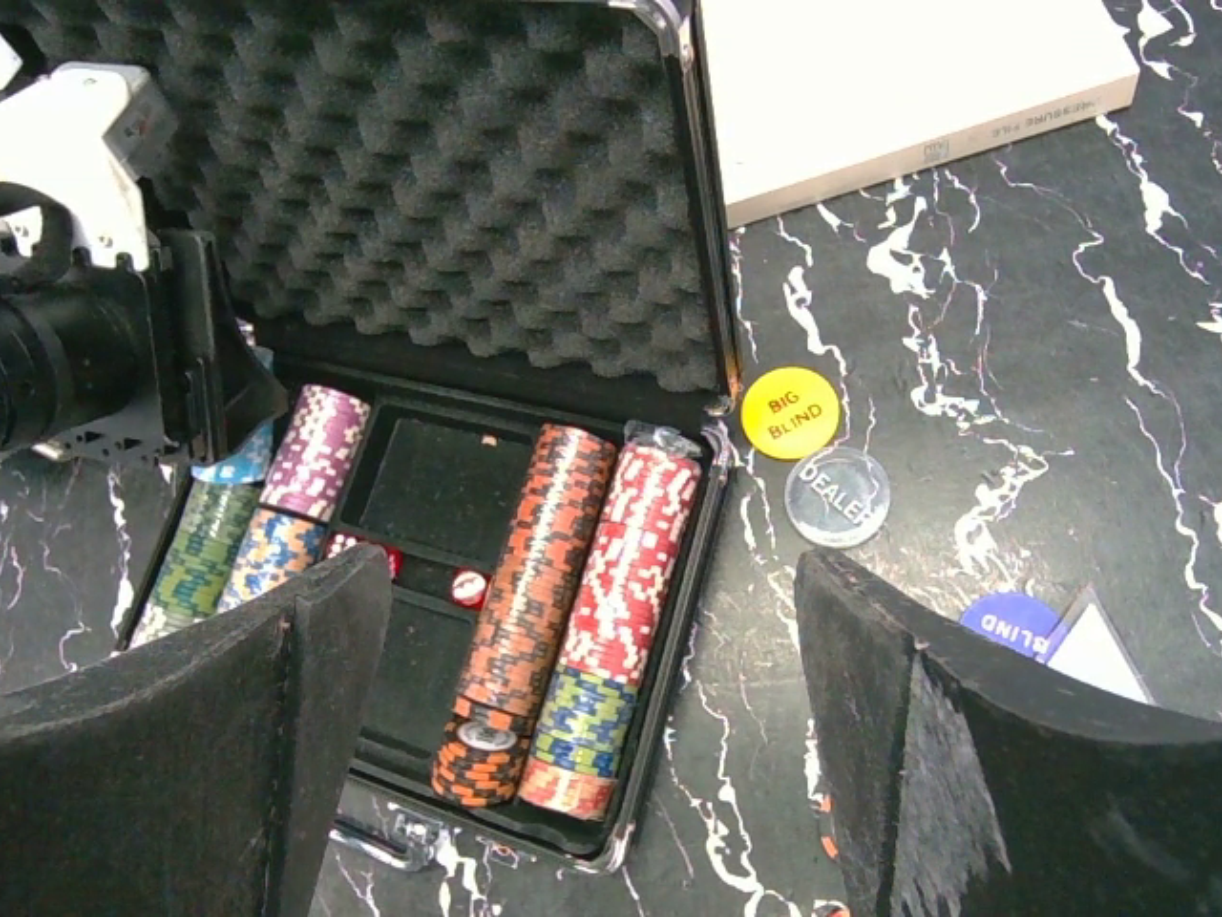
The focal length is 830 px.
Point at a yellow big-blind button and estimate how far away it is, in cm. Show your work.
Location: (787, 405)
Opposite edges: (746, 434), (835, 390)
Apparent span = √((835 − 746)² + (434 − 390)²) = 99 px
Real span ≈ 5.0 cm
Depth = focal length × real span / apparent span = 830 × 5.0 / 99 = 41.9 cm
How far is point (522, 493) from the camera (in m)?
0.40
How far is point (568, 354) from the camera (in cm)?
40.2
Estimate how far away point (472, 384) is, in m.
0.43
